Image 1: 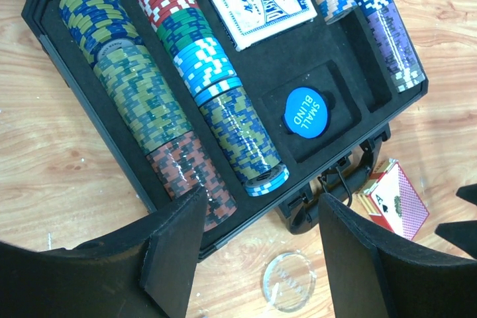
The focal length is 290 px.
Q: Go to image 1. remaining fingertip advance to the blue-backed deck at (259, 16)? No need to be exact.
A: 16 centimetres
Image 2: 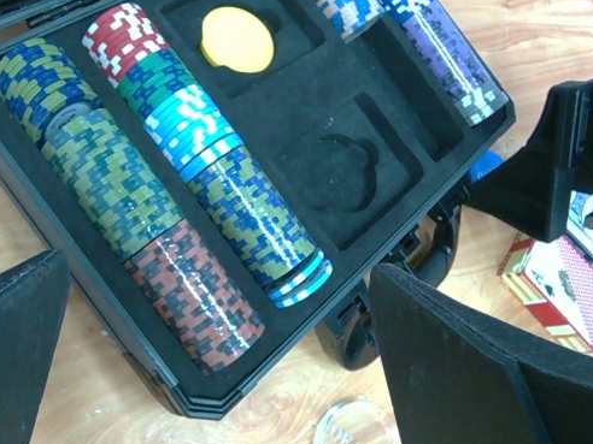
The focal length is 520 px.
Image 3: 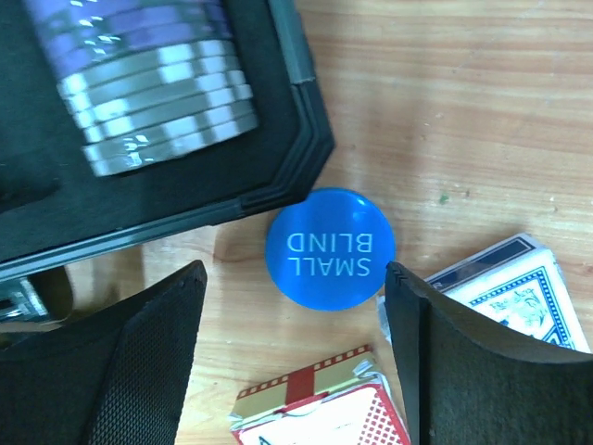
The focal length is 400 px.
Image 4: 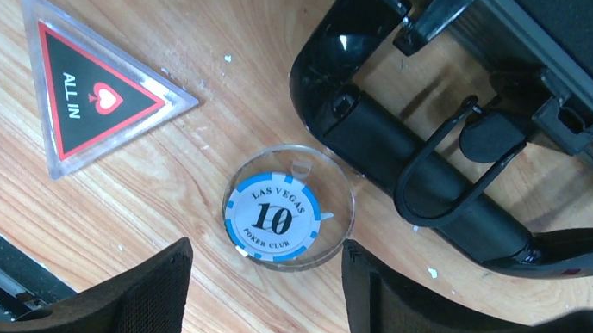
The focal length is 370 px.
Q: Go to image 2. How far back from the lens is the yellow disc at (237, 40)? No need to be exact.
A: 32 centimetres
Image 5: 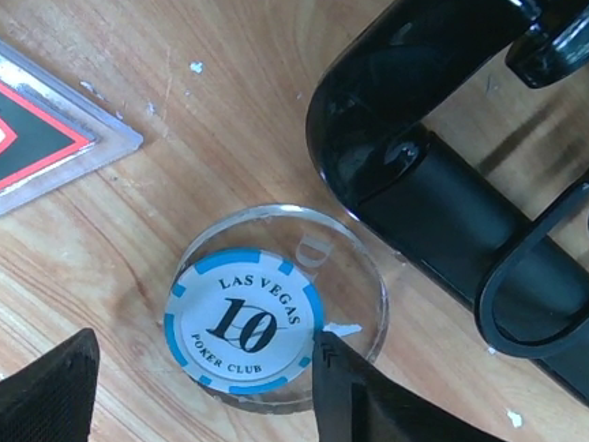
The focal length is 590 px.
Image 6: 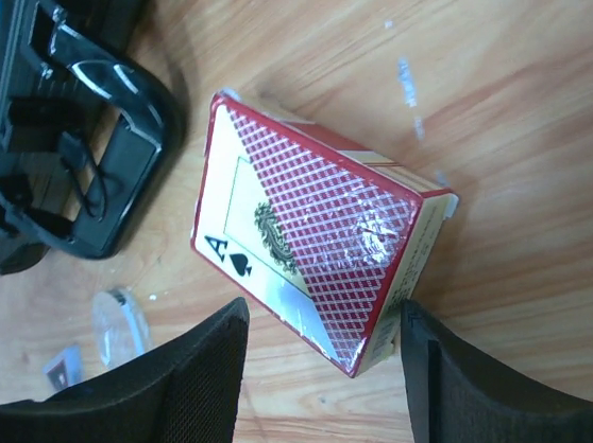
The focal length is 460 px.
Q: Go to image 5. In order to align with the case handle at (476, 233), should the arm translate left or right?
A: Right
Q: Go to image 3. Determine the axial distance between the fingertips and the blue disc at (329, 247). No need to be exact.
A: 1 centimetre
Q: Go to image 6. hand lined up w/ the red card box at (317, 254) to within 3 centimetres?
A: Yes
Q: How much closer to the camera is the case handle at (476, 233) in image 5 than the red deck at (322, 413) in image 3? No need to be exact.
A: 3 centimetres
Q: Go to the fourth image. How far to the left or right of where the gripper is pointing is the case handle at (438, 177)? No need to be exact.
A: 6 centimetres to the right
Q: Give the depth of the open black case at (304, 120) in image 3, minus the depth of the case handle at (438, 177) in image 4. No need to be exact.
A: -4 centimetres
